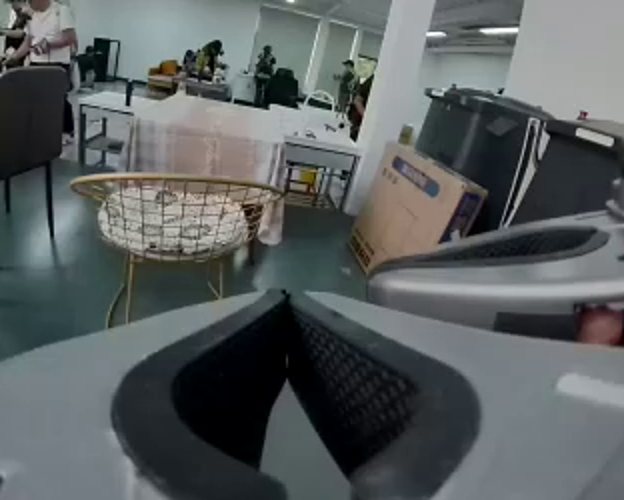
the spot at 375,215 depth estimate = 1.66 metres
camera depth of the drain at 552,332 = Can't see any drain
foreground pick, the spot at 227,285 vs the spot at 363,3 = The spot at 227,285
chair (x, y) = 179,217
